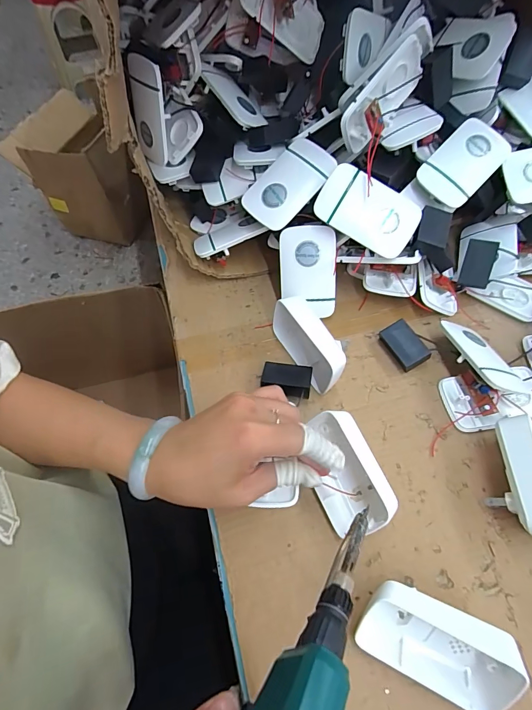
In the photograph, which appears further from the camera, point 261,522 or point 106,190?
point 106,190

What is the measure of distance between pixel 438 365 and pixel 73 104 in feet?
5.835

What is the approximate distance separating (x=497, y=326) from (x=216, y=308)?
31.6 centimetres

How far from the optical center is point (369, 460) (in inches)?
11.42

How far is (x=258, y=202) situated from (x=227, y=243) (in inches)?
2.18

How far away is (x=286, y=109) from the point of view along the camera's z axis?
430mm

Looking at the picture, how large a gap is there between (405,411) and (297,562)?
0.560ft

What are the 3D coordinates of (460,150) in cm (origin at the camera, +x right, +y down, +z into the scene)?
(20.3, -21.3, 38.3)

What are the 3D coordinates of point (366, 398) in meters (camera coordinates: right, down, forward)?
(0.101, 0.044, 0.368)

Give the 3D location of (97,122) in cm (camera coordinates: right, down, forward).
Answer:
(-70.7, -97.9, 154.5)

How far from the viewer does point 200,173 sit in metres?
0.407

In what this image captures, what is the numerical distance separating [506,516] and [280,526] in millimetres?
194

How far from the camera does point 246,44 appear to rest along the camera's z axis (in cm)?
39.9

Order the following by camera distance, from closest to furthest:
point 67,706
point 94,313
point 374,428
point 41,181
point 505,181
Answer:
point 67,706 → point 374,428 → point 505,181 → point 94,313 → point 41,181

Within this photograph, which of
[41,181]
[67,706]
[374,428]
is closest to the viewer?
[67,706]

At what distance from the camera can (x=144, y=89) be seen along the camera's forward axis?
37.3cm

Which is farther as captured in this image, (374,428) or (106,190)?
(106,190)

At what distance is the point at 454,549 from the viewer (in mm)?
301

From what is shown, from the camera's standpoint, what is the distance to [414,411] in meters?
0.361

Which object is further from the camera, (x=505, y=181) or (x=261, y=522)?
(x=505, y=181)

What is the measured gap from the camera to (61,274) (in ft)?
4.782

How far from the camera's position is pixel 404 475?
1.083 ft

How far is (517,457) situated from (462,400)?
6.7 centimetres
